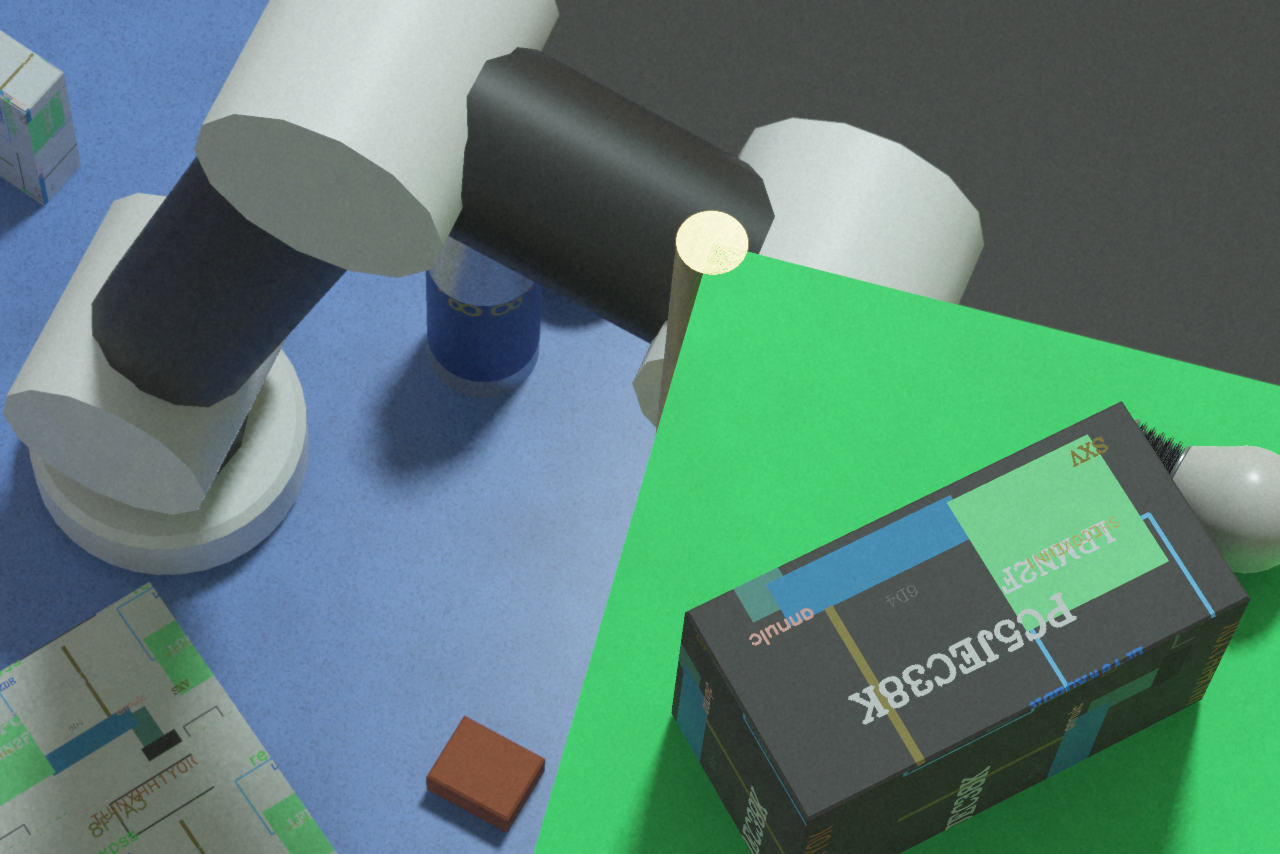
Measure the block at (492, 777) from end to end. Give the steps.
Actual size ≈ 4.0 cm
Opposite edges: (442, 750), (528, 797)
Size in the image = √((528 - 442)² + (797 - 750)²) = 98 px
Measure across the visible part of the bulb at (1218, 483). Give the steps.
Actual size ≈ 2.6 cm
Opposite edges: (1189, 503), (1270, 451)
Size in the image = √((1270 - 1189)² + (503 - 451)²) = 96 px
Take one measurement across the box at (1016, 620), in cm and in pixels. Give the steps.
Actual size ≈ 14.6 cm
Opposite edges: (707, 775), (1203, 527)
Size in the image = √((1203 - 707)² + (775 - 527)²) = 555 px
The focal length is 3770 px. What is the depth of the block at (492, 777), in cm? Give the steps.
Depth = focal length × actual size / size in the image = 3770 × 4.0 / 98 = 153.9 cm
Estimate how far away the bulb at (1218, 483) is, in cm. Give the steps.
Depth = focal length × actual size / size in the image = 3770 × 2.6 / 96 = 102.1 cm
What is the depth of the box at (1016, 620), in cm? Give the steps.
Depth = focal length × actual size / size in the image = 3770 × 14.6 / 555 = 99.2 cm
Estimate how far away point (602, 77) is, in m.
2.675
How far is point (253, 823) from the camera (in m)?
1.523
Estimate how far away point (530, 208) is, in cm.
123.3
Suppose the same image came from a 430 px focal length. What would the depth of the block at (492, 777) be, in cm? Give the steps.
Depth = focal length × actual size / size in the image = 430 × 4.0 / 98 = 17.6 cm
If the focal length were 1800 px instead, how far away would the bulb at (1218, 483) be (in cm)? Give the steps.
Depth = focal length × actual size / size in the image = 1800 × 2.6 / 96 = 48.8 cm
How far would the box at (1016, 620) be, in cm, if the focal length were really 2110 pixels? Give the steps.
Depth = focal length × actual size / size in the image = 2110 × 14.6 / 555 = 55.5 cm
